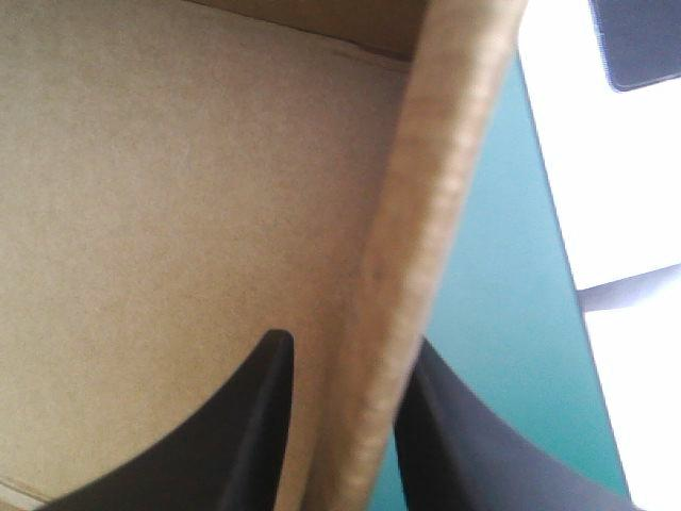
Operator: Which is farther from the spot the photo was taken from, pixel <469, 454> or pixel <481, 375>?
Robot: pixel <481, 375>
Operator: Which is farther from the spot the photo was taken from, pixel <544, 438> or pixel <496, 454>?
Robot: pixel <544, 438>
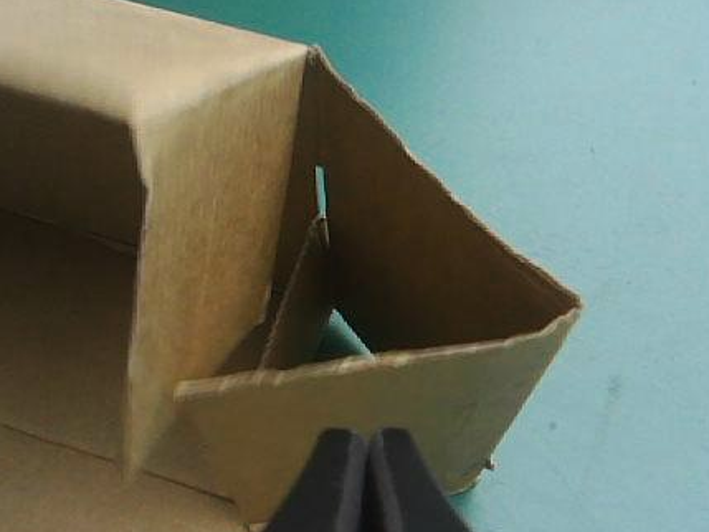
Operator: Which is farther from the spot the photo was taken from, pixel <509, 35> or pixel <76, 313>?
Robot: pixel <509, 35>
Operator: Which is farther from the spot the photo was taken from, pixel <575, 171> or pixel <572, 526>?
Robot: pixel <575, 171>
